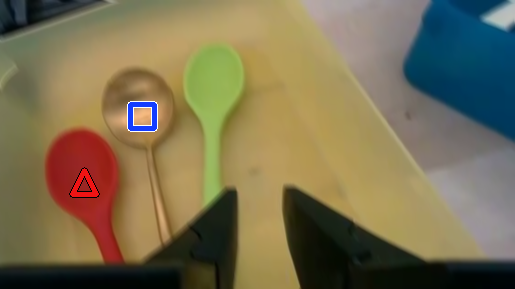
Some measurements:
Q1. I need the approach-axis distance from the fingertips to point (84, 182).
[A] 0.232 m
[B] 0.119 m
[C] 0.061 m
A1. C

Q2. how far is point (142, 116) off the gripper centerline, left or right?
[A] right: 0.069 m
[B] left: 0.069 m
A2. B

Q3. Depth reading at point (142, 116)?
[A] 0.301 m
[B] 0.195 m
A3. B

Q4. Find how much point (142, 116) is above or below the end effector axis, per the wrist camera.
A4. Up: 0.008 m.

